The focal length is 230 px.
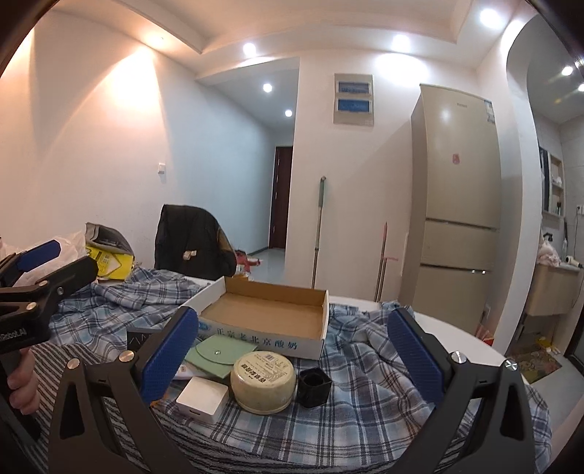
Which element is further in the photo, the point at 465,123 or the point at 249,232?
the point at 249,232

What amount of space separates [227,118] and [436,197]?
9.442 feet

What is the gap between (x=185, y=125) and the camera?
203.9 centimetres

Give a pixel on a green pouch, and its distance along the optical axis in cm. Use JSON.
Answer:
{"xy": [215, 354], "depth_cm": 25.2}

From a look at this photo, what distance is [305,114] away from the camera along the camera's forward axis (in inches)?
64.33

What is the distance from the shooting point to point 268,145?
13.774ft

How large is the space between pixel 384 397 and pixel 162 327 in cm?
35.4

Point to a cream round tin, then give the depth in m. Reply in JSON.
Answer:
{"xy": [263, 381], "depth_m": 0.195}

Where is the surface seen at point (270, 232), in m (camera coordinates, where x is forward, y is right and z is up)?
(4.744, -0.438, 0.239)

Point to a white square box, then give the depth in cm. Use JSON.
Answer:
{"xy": [203, 397], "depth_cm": 18.2}

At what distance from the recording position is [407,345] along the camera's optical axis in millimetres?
81

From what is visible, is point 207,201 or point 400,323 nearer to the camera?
point 400,323

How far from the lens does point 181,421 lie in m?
0.155

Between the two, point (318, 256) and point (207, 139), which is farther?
point (207, 139)

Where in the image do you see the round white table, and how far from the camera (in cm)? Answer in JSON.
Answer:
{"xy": [456, 339], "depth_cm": 33.3}

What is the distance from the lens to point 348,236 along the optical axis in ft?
5.419

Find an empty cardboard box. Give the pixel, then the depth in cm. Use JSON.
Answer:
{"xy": [256, 337], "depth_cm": 30.4}

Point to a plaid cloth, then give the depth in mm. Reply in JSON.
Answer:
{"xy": [365, 401], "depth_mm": 210}

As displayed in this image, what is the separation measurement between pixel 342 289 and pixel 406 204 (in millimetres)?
815

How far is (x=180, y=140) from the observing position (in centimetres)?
201.5

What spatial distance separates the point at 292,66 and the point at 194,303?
2350mm

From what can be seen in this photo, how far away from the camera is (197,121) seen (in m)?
2.187

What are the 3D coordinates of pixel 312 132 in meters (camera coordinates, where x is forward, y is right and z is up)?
(1.641, 0.176, 0.889)
